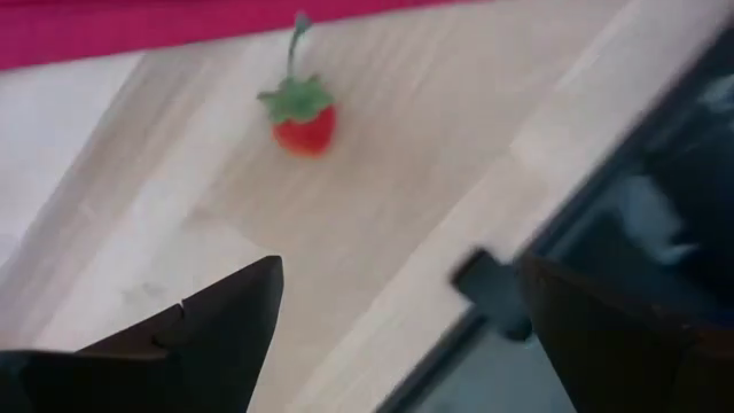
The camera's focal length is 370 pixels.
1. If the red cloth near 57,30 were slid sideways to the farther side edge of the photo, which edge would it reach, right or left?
right
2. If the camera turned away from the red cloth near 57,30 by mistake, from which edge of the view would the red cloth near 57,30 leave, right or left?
left
